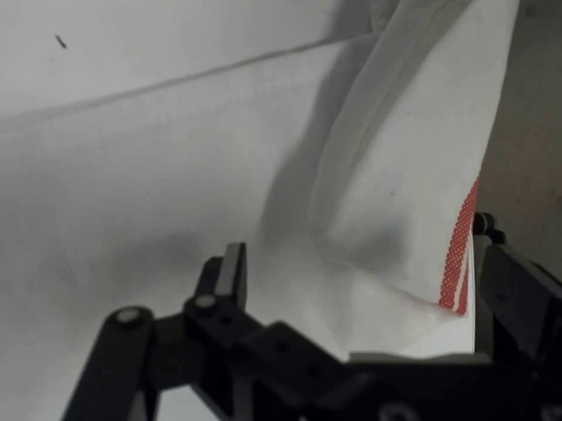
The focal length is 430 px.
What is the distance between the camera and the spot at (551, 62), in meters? It's roughly 1.242 meters from the lens.
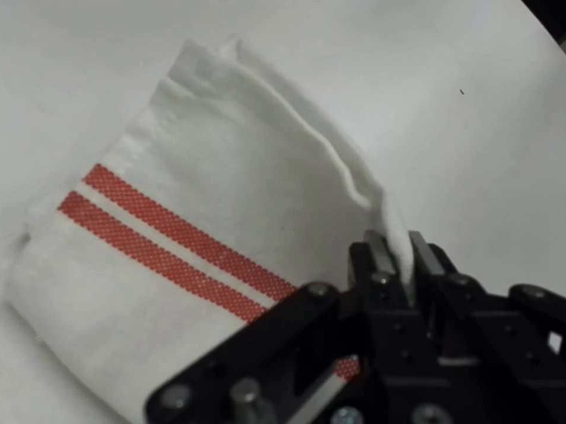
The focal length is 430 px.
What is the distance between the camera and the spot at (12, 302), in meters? It's roughly 0.189 meters from the lens.
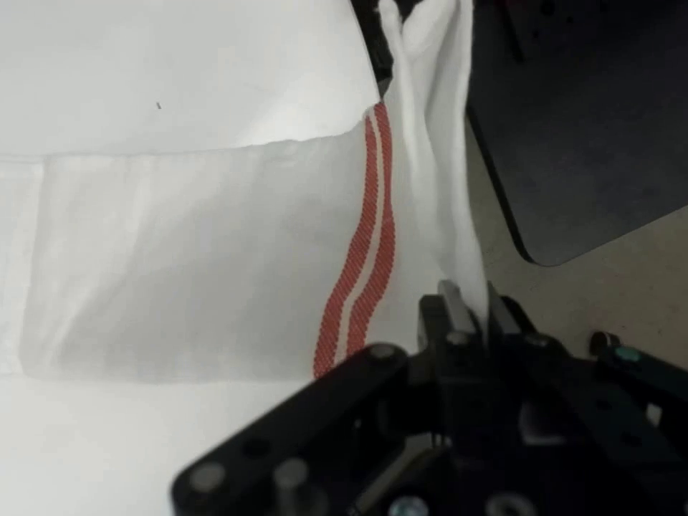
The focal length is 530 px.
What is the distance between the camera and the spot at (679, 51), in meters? It's roughly 0.366 meters from the lens.
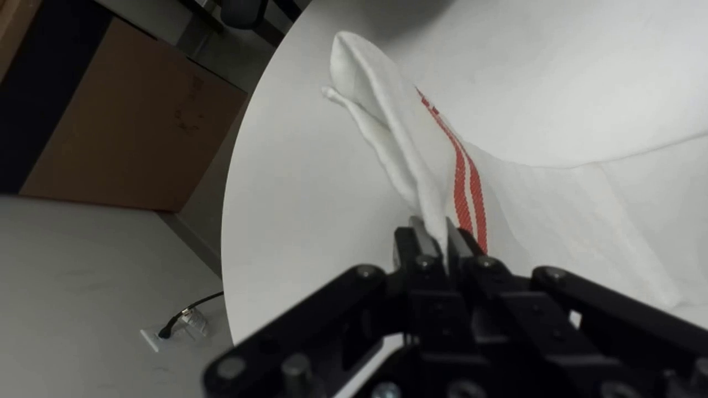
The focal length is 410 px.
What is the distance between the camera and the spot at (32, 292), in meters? It's roughly 0.897 meters from the lens.
